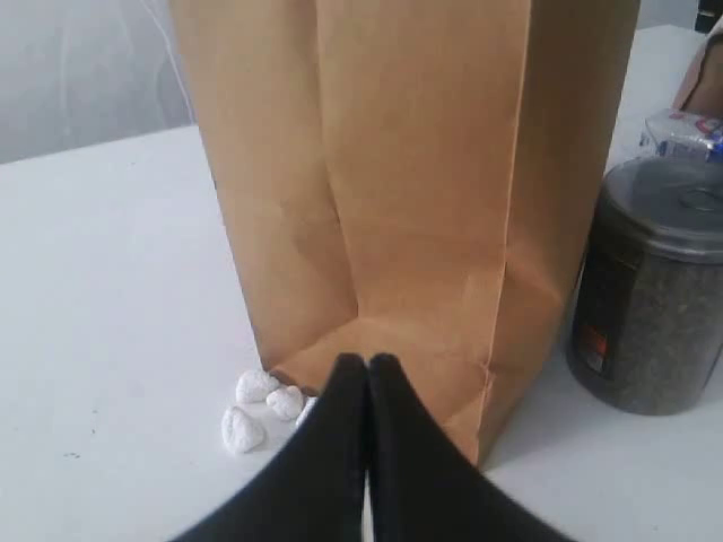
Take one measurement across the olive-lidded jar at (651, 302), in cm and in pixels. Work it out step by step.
Actual span ≈ 13.1 cm
Opposite edges: (639, 412), (668, 159)
Span in pixels = √((668 - 639)² + (412 - 159)²) = 255 px
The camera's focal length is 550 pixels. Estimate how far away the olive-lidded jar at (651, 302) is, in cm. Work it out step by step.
Depth = focal length × actual span / span in pixels = 550 × 13.1 / 255 = 28.3 cm
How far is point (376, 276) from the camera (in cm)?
23.9
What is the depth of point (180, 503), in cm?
27.1
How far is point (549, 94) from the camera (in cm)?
17.0
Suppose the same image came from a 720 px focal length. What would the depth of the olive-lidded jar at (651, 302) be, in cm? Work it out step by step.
Depth = focal length × actual span / span in pixels = 720 × 13.1 / 255 = 37.0 cm
